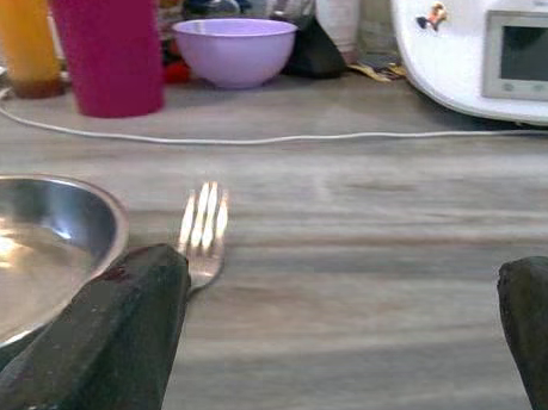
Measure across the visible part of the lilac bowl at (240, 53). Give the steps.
Physical span ≈ 11.9 cm
Edges: (182, 53), (289, 53)
Span in pixels = 289 - 182 = 107 px
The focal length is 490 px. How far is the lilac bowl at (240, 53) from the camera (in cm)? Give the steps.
Distance = focal length × physical span / span in pixels = 490 × 11.9 / 107 = 54.5 cm
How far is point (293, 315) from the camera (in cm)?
21.3
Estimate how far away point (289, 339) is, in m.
0.20
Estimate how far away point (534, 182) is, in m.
0.34
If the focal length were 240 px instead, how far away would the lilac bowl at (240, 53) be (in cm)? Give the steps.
Distance = focal length × physical span / span in pixels = 240 × 11.9 / 107 = 26.7 cm
